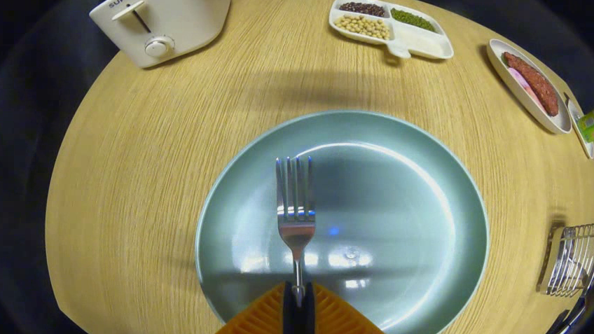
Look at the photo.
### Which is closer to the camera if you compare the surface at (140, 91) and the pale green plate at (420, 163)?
The pale green plate at (420, 163).

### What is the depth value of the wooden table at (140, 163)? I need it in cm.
20.7 cm.

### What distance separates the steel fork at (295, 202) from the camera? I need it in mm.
154 mm.

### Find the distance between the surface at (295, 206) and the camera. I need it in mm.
152 mm.

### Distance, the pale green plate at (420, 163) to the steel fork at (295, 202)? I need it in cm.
10.6 cm.

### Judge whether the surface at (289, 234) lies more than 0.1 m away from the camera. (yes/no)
Yes.

